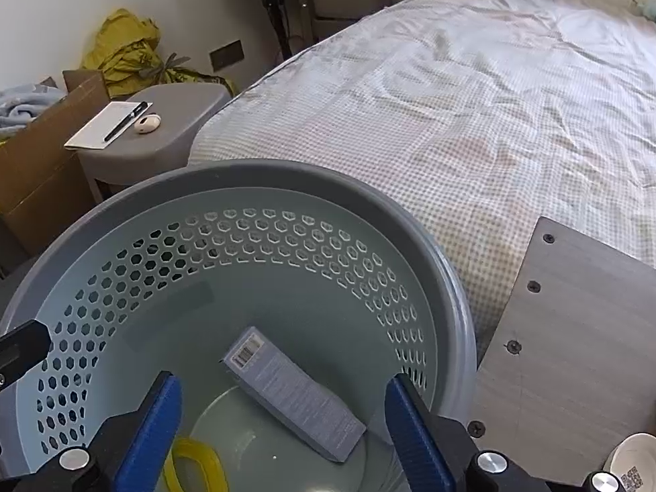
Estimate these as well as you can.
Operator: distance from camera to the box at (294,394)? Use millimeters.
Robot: 401 millimeters.
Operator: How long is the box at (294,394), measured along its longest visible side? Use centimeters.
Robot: 15.6 centimeters.
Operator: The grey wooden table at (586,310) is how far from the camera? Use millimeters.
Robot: 186 millimeters.
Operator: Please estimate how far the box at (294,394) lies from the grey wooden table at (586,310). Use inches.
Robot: 11.2 inches.
